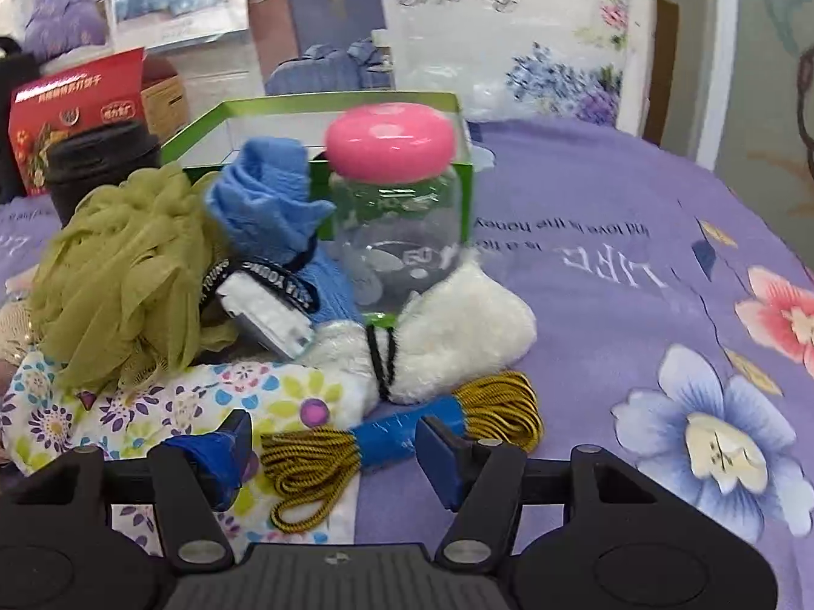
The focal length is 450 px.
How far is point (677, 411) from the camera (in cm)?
19.0
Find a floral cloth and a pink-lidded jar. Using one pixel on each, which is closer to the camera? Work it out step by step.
Floral cloth: at (45, 419), depth ≈ 17.7 cm
Pink-lidded jar: at (396, 187), depth ≈ 20.4 cm
Depths: 17.7 < 20.4
Answer: floral cloth
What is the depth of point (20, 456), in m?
0.159
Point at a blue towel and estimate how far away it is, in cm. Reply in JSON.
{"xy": [261, 203], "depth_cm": 17.7}
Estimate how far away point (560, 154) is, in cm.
45.3
